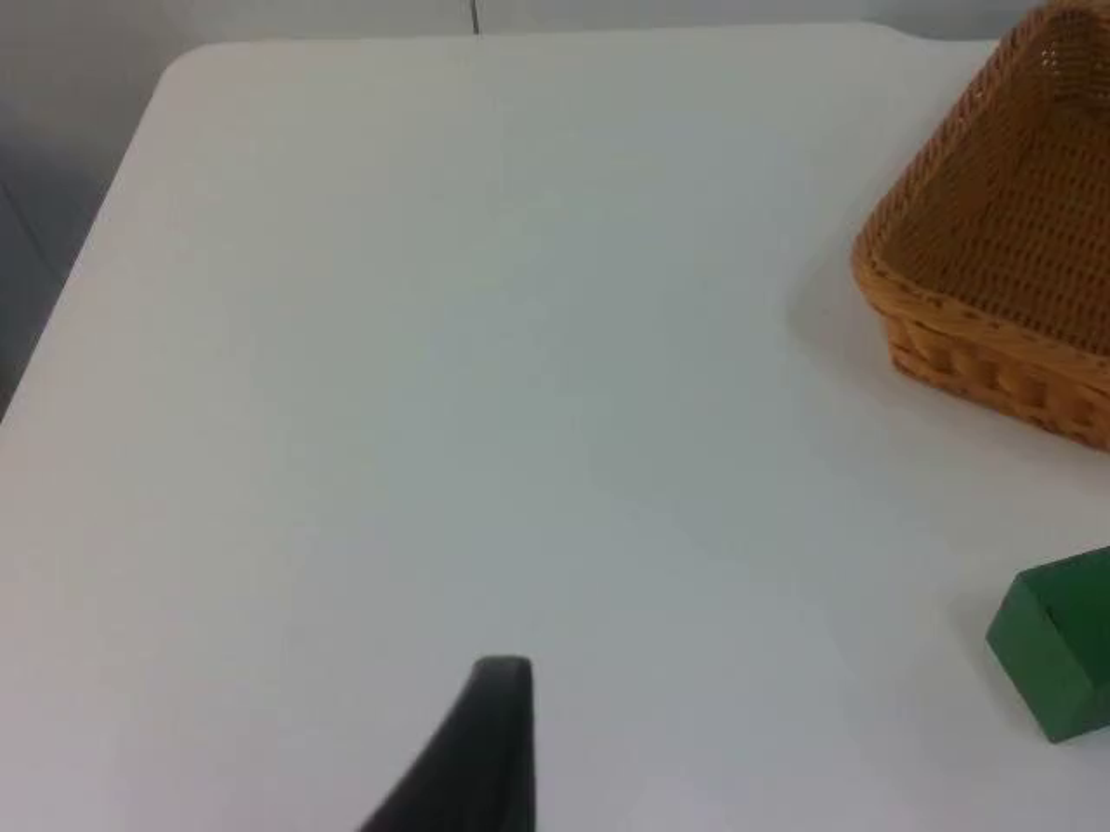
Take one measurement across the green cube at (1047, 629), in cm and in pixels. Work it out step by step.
Physical size ≈ 6.8 cm
Endpoints: (1047, 564), (1047, 739)
Size in pixels = 739 - 564 = 175 px
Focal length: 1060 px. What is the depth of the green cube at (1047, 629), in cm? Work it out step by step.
Depth = focal length × physical size / size in pixels = 1060 × 6.8 / 175 = 41.2 cm
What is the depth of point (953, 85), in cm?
67.6
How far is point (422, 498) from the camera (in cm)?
48.8
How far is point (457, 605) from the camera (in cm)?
45.1
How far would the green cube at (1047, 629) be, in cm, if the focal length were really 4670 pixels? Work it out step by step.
Depth = focal length × physical size / size in pixels = 4670 × 6.8 / 175 = 181.5 cm
